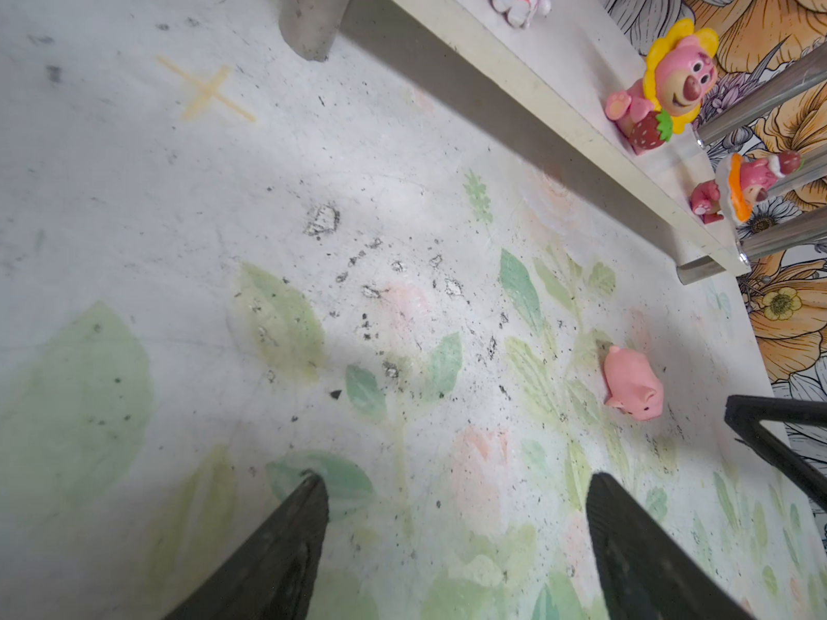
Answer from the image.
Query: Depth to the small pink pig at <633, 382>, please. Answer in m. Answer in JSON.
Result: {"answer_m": 0.242}
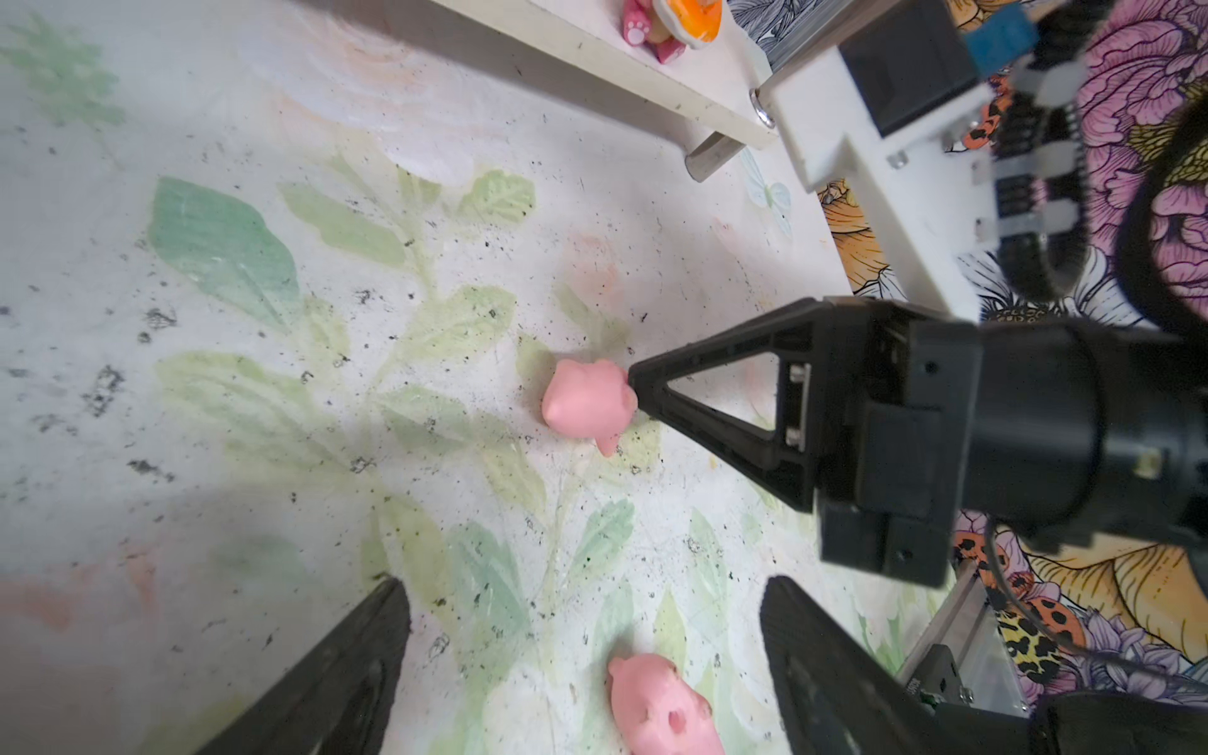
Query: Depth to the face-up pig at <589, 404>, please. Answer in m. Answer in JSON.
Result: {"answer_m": 0.178}
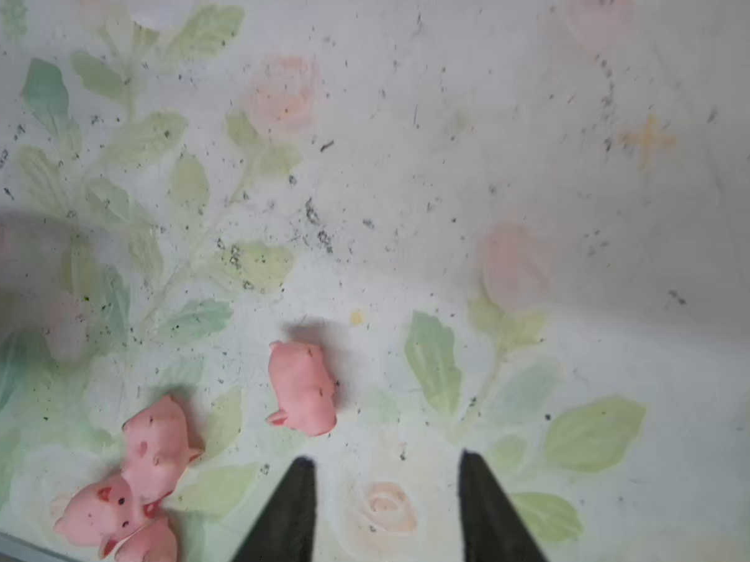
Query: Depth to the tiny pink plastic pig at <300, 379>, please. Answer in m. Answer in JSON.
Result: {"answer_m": 0.206}
